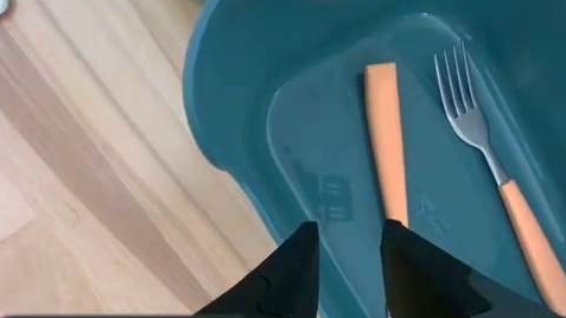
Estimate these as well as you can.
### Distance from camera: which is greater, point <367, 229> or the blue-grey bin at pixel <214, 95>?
Point <367, 229> is further away.

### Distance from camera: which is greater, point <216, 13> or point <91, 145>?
Point <91, 145> is further away.

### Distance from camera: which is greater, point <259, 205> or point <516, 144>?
Point <516, 144> is further away.

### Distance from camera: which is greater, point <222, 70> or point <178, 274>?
Point <178, 274> is further away.

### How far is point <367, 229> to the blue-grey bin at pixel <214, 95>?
Best guess: 5.6 inches.

